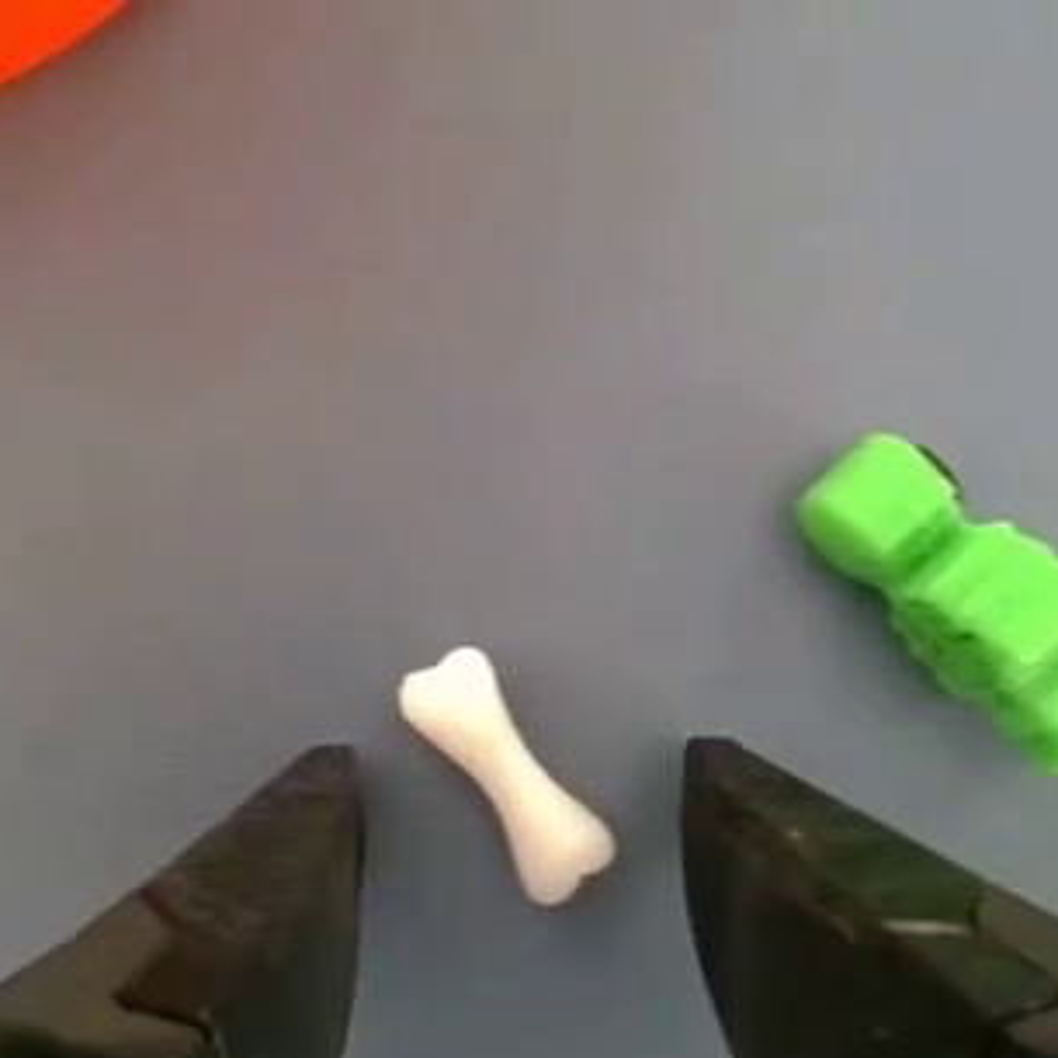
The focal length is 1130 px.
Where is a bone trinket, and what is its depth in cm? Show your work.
Position in the image: (508, 775)
Endpoints: (434, 668), (584, 885)
Span in the image = sqrt((584 - 434)**2 + (885 - 668)**2) = 264 px
Actual span ~ 2.4 cm
Depth = focal length * actual span / span in the image = 1130 * 2.4 / 264 = 10.3 cm
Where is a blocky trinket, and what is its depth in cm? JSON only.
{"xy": [986, 622], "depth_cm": 9.4}
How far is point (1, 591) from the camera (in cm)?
10.9
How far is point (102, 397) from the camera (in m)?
0.110
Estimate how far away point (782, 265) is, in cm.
11.0
